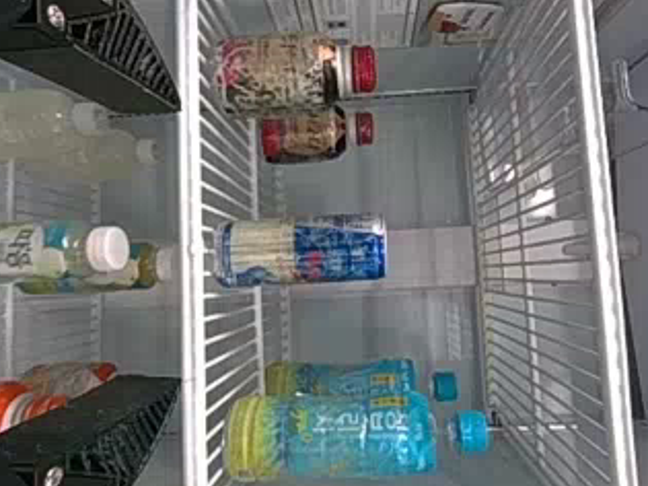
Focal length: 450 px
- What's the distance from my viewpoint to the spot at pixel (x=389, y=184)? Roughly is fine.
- The range from the camera to the spot at pixel (x=389, y=184) is 66 cm.
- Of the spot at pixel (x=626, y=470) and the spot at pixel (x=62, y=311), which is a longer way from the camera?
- Comparing the spot at pixel (x=62, y=311) and the spot at pixel (x=626, y=470), the more distant object is the spot at pixel (x=62, y=311).
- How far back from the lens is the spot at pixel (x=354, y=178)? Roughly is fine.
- The z-distance from the camera to the spot at pixel (x=354, y=178) is 66 cm.
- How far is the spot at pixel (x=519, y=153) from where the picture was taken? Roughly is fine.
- The depth at the spot at pixel (x=519, y=153) is 45 cm.
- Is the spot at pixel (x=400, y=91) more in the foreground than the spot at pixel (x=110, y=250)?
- No.
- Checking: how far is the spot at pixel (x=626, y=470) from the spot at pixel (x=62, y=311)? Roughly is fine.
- A straight line from the spot at pixel (x=626, y=470) to the spot at pixel (x=62, y=311) would be 65 cm long.
